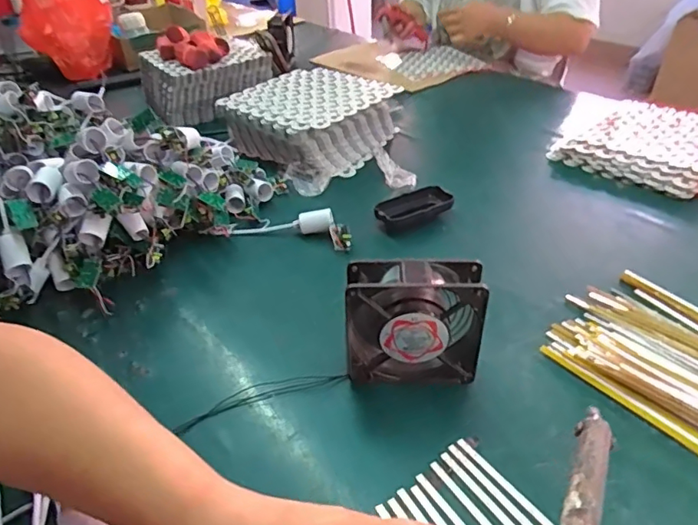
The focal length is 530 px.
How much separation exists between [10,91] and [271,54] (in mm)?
540

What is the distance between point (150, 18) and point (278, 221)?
1500mm

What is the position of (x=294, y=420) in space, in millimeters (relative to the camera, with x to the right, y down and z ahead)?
(-51, 146, 486)

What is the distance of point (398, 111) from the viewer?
1.096 meters

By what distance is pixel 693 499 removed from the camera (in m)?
0.409

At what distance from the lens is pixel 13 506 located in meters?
0.413

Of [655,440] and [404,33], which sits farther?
[404,33]

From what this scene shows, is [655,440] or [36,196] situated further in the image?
[36,196]

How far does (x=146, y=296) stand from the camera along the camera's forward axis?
24.69 inches

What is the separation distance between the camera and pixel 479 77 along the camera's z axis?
50.04 inches

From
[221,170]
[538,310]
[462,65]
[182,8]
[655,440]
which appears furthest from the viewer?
[182,8]

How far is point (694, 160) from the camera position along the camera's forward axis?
0.805m

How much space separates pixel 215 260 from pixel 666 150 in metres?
0.704

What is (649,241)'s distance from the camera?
0.690 metres

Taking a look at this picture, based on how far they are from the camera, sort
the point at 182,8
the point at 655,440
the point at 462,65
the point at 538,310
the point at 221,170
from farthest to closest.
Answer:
1. the point at 182,8
2. the point at 462,65
3. the point at 221,170
4. the point at 538,310
5. the point at 655,440

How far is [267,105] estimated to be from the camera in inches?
36.19

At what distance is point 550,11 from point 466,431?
1.138m

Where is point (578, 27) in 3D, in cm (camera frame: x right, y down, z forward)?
(54.4, -55.7, 127.4)

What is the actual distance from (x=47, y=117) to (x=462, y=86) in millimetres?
881

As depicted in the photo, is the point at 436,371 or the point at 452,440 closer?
the point at 452,440

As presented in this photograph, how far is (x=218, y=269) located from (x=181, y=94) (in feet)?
1.796

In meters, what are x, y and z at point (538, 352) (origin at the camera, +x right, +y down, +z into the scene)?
(0.192, 0.092, 0.540)

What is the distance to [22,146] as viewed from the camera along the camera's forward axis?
0.749m
